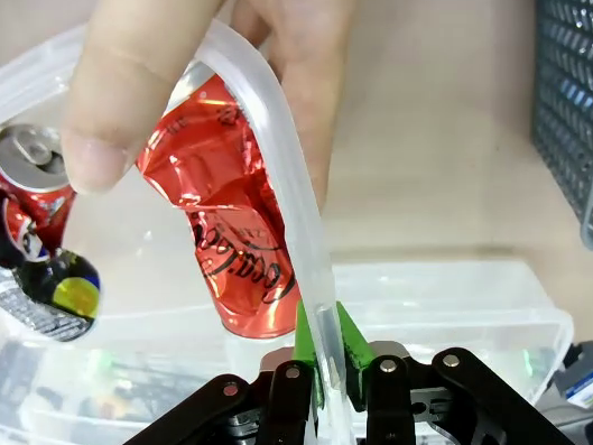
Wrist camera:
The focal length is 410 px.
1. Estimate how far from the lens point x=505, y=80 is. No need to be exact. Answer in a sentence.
From the lens, point x=505, y=80 is about 28 cm away.
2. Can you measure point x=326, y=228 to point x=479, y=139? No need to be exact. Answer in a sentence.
Measured point to point, point x=326, y=228 and point x=479, y=139 are 16 cm apart.
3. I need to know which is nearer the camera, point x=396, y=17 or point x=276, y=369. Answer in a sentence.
Of point x=396, y=17 and point x=276, y=369, nearest the camera position is point x=276, y=369.
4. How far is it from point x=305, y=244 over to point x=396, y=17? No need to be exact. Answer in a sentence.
The Euclidean distance from point x=305, y=244 to point x=396, y=17 measures 23 cm.
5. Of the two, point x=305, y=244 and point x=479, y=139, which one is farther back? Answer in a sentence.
Of point x=305, y=244 and point x=479, y=139, the one with the larger depth is point x=479, y=139.
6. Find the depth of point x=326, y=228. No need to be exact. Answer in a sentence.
Measured from the camera, point x=326, y=228 is 38 cm away.
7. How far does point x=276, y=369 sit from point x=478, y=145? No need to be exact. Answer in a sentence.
The direct distance between point x=478, y=145 and point x=276, y=369 works out to 28 cm.
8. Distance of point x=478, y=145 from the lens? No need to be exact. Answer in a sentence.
As far as I can tell, point x=478, y=145 is 32 cm from the camera.
